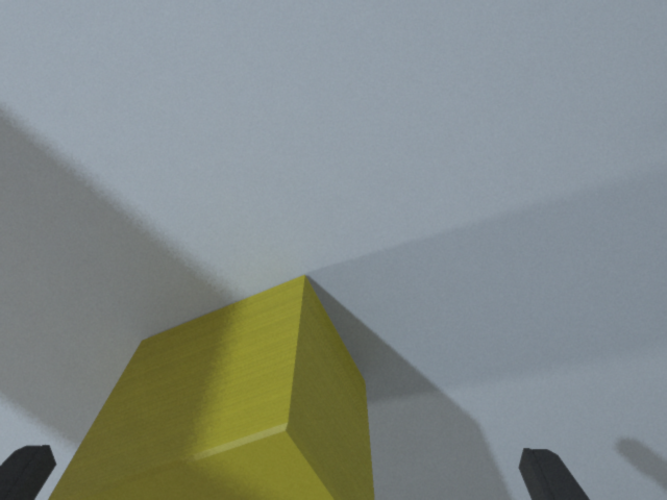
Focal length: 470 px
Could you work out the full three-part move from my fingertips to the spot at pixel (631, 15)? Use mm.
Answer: Right 89mm; up 88mm; forward 66mm
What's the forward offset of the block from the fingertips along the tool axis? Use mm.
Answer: Around 11mm
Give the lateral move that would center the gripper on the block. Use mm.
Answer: Left 14mm
